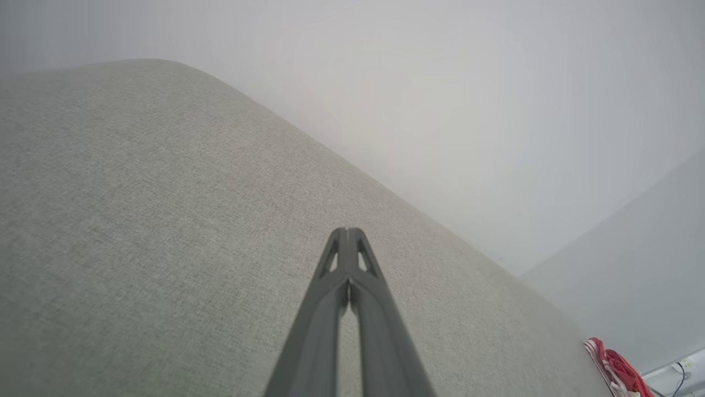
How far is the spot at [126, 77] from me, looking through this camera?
Around 30.8 cm
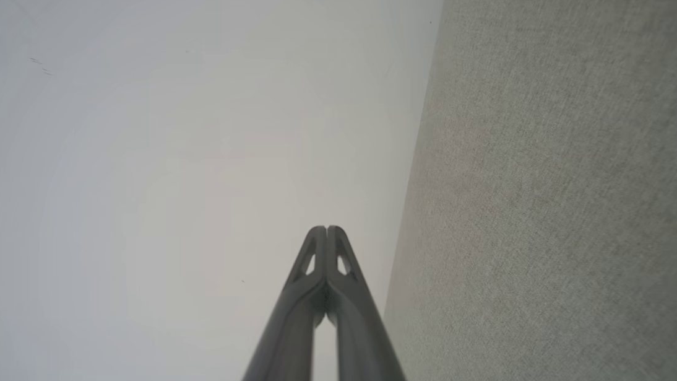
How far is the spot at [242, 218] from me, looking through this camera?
Around 60.6 cm
